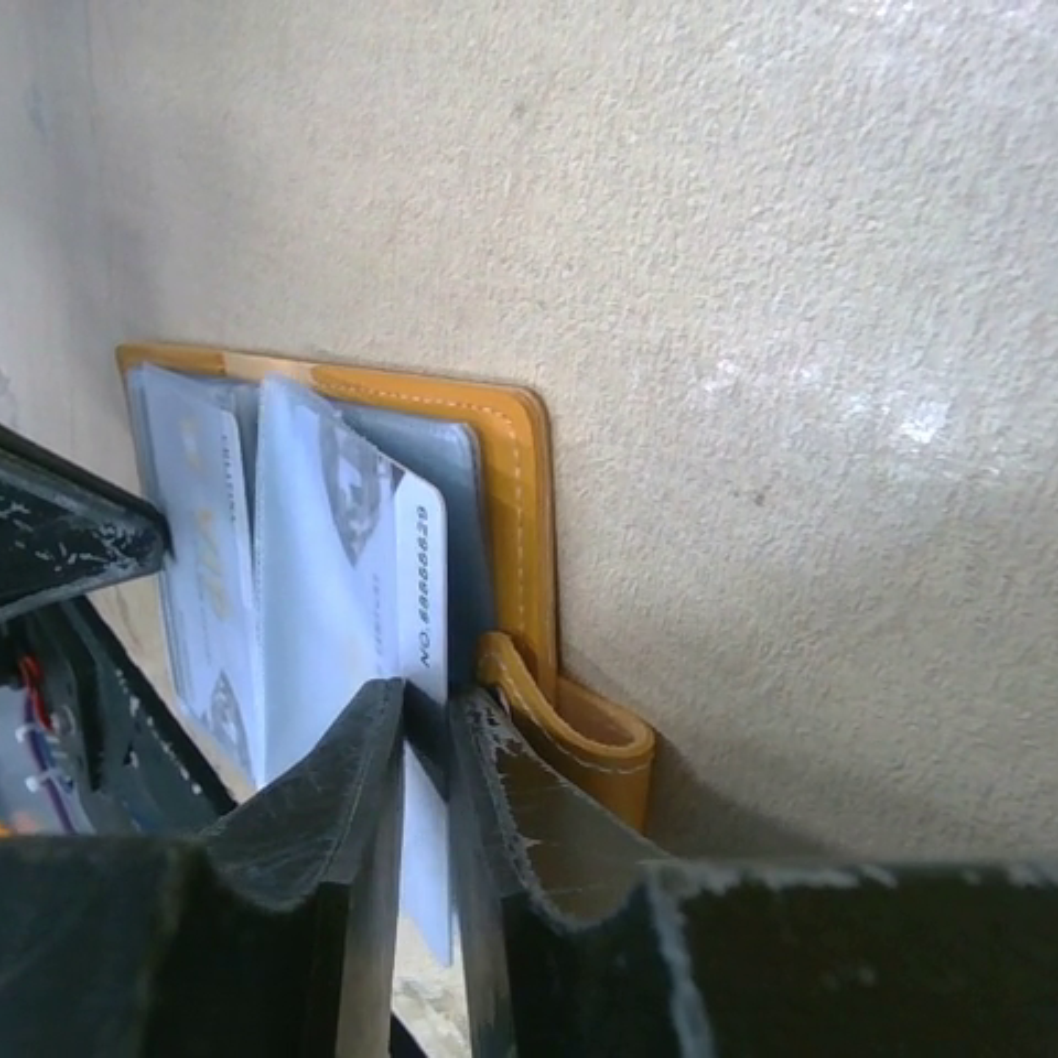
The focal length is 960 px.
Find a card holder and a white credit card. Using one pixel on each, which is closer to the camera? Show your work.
Card holder: at (596, 739), depth ≈ 13.4 cm
White credit card: at (186, 430), depth ≈ 21.2 cm
Depths: 13.4 < 21.2
Answer: card holder
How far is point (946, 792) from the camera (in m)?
0.096
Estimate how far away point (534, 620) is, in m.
0.138
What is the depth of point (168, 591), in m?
0.247
